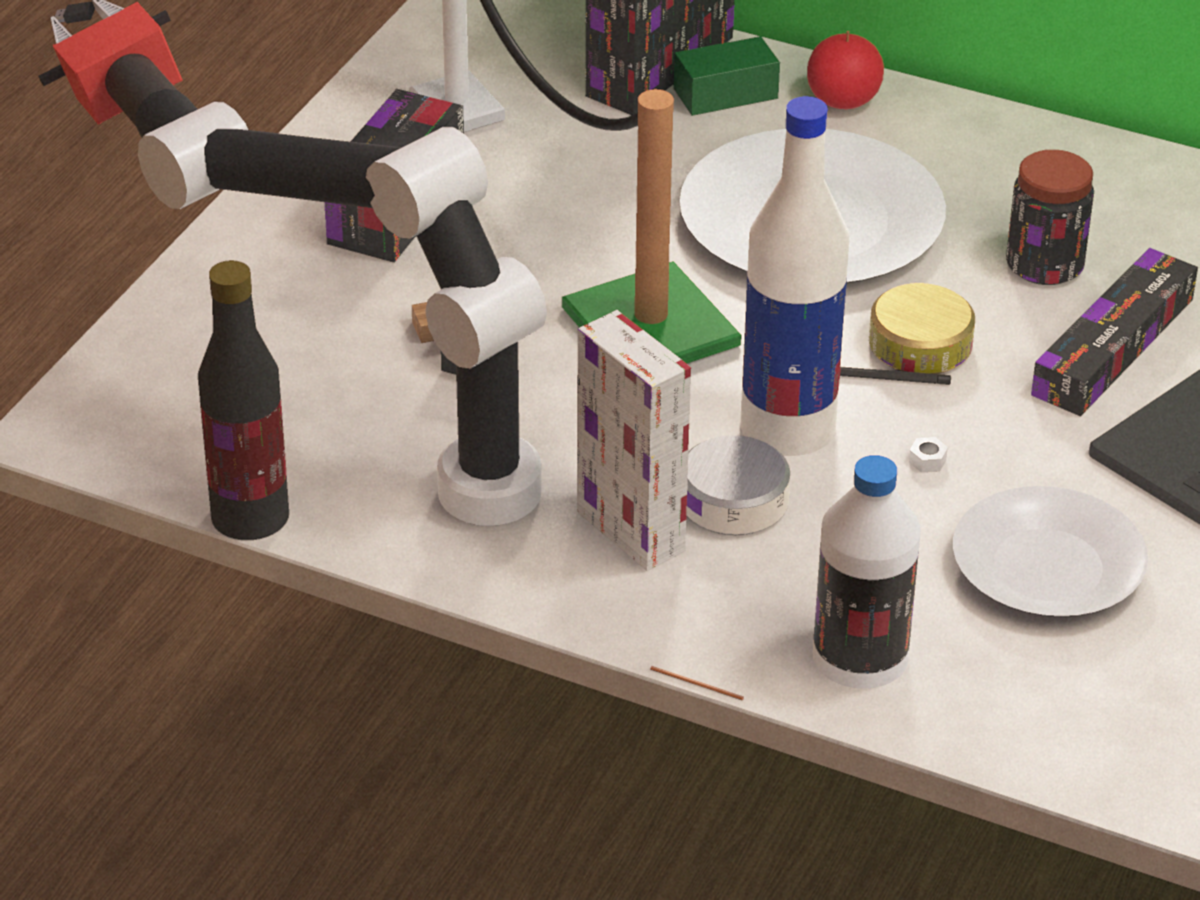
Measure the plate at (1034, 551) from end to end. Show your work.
Actual size ≈ 14.4 cm
Edges: (954, 551), (1146, 551)
Apparent size = 1146 - 954 = 192 px
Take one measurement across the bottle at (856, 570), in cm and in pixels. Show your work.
Actual size ≈ 7.0 cm
Edges: (818, 568), (916, 575)
Apparent size = √((916 - 818)² + (575 - 568)²) = 98 px
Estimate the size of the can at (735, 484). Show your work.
Actual size ≈ 7.7 cm
Edges: (687, 483), (789, 486)
Apparent size = √((789 - 687)² + (486 - 483)²) = 102 px
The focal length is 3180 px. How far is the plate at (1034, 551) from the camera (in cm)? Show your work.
Distance = focal length × actual size / apparent size = 3180 × 14.4 / 192 = 238.5 cm
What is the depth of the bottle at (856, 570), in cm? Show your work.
Distance = focal length × actual size / apparent size = 3180 × 7.0 / 98 = 227.1 cm
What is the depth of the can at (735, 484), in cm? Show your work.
Distance = focal length × actual size / apparent size = 3180 × 7.7 / 102 = 240.1 cm
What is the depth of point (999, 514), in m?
2.416
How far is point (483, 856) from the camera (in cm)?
317.5
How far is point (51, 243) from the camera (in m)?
3.957
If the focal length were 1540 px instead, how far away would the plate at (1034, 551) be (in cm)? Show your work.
Distance = focal length × actual size / apparent size = 1540 × 14.4 / 192 = 115.5 cm
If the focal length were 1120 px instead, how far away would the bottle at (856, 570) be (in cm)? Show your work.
Distance = focal length × actual size / apparent size = 1120 × 7.0 / 98 = 80.0 cm
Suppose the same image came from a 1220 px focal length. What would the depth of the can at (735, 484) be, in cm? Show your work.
Distance = focal length × actual size / apparent size = 1220 × 7.7 / 102 = 92.1 cm
